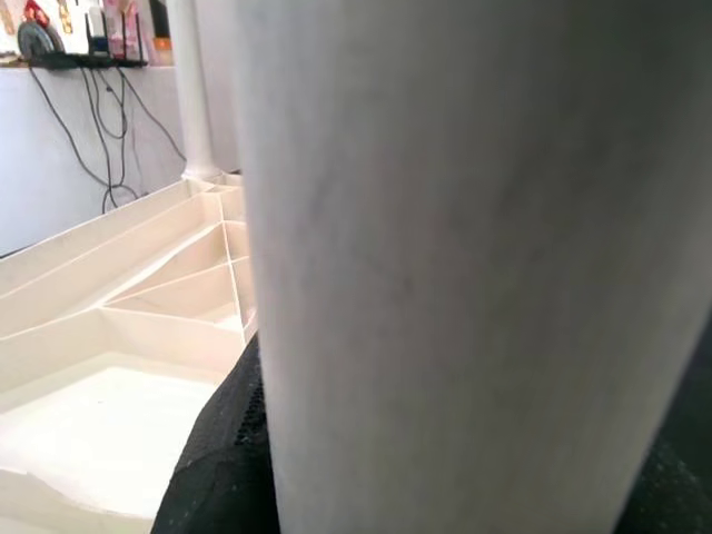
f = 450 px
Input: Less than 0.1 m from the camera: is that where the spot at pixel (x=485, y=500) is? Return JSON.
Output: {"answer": true}
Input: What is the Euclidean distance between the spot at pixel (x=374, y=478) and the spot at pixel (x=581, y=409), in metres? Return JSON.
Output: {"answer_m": 0.029}
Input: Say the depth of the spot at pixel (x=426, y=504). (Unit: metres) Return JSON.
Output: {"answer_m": 0.062}
